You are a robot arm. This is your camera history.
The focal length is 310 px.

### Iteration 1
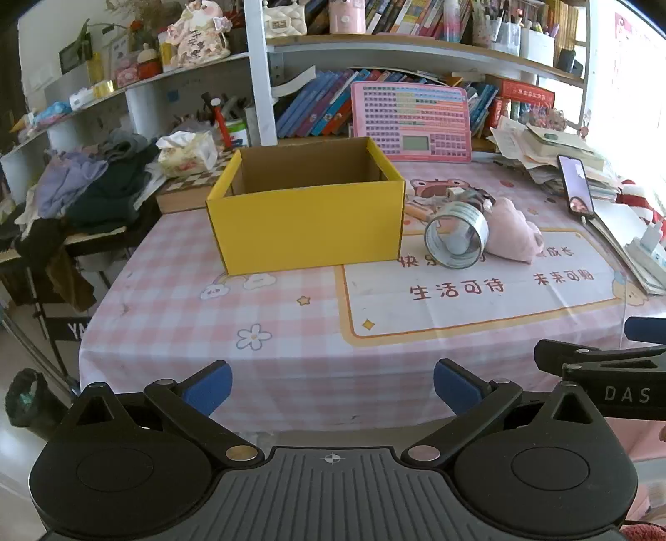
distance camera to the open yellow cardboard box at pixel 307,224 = 14.6 inches

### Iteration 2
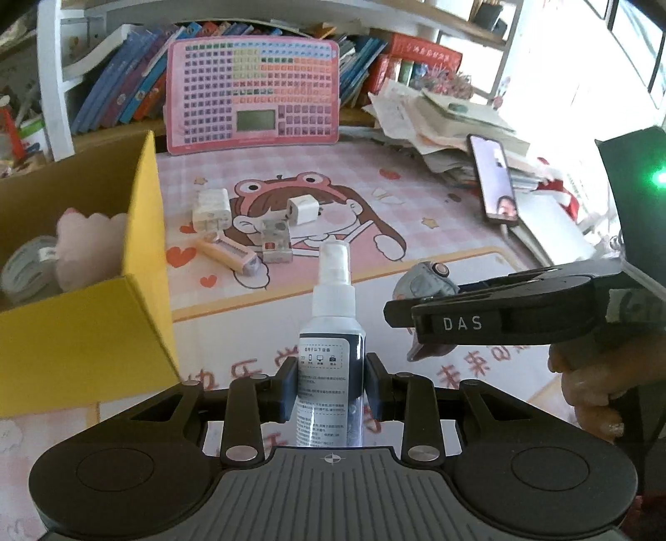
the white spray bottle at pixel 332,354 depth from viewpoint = 5.0 inches
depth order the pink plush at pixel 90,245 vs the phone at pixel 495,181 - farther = the phone
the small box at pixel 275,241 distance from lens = 12.1 inches

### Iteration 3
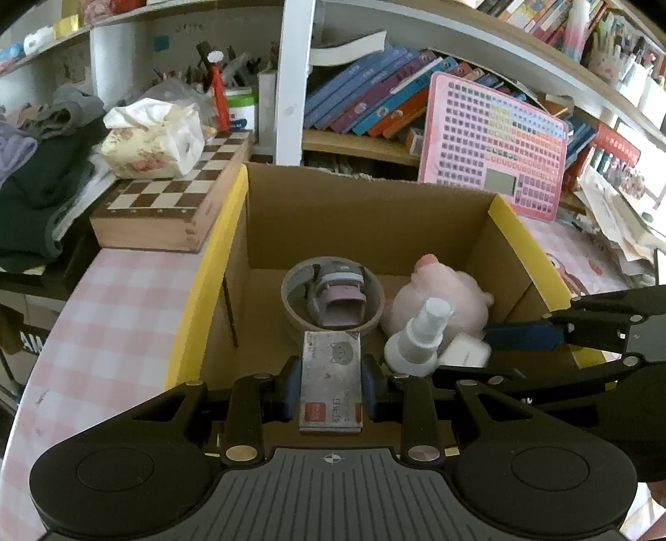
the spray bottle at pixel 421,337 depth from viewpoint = 6.2 inches
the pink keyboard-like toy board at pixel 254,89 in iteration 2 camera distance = 17.6 inches
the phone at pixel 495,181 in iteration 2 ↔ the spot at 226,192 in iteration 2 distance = 16.1 inches
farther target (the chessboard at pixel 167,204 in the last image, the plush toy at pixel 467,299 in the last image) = the chessboard
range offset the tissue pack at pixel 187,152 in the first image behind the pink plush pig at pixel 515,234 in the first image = 7.5 inches
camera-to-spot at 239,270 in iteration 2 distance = 11.3 inches
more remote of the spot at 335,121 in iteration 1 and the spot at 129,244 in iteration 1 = the spot at 335,121 in iteration 1
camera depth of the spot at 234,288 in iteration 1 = 15.6 inches
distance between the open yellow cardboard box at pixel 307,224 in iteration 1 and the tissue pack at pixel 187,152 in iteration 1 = 16.1 inches
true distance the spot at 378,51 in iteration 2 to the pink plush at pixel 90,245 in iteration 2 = 25.2 inches
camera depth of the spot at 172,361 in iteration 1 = 12.5 inches
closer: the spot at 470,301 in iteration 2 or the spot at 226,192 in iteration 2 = the spot at 470,301 in iteration 2
